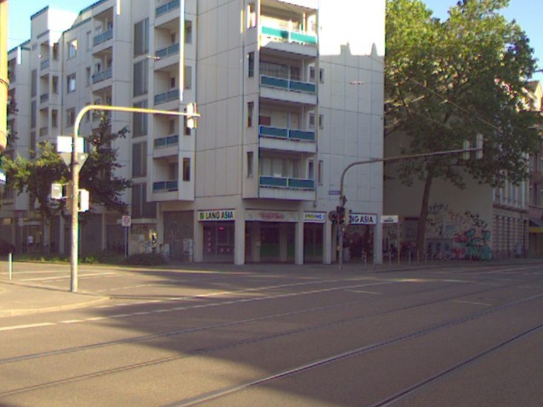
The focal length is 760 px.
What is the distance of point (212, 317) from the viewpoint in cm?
1319

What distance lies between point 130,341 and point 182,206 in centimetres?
3947

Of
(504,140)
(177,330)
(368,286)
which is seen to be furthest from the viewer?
(504,140)

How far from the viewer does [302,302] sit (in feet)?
54.1

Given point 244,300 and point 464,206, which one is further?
point 464,206

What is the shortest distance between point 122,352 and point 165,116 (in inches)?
1664

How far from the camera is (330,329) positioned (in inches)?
475

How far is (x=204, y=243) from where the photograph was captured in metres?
48.4

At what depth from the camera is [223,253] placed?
49.4 metres

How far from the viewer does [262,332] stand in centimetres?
1149

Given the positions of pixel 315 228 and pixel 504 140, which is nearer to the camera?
pixel 315 228

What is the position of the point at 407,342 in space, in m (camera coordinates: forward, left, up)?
(10.89, -1.84, -1.86)

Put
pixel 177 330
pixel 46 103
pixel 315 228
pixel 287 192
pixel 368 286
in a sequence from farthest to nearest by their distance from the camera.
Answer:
1. pixel 46 103
2. pixel 315 228
3. pixel 287 192
4. pixel 368 286
5. pixel 177 330

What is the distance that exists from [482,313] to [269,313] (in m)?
4.20

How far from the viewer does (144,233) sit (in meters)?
45.5

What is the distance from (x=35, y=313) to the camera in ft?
43.7

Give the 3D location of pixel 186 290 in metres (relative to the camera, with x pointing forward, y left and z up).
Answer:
(19.63, 2.24, -2.15)

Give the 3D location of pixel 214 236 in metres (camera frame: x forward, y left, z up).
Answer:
(48.82, 3.73, -2.03)

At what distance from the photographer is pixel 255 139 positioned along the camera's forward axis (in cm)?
4383

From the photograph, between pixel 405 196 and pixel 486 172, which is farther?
pixel 405 196

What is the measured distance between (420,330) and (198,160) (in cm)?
3614

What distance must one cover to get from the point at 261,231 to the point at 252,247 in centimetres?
1059

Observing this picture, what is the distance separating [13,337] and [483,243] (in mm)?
57407
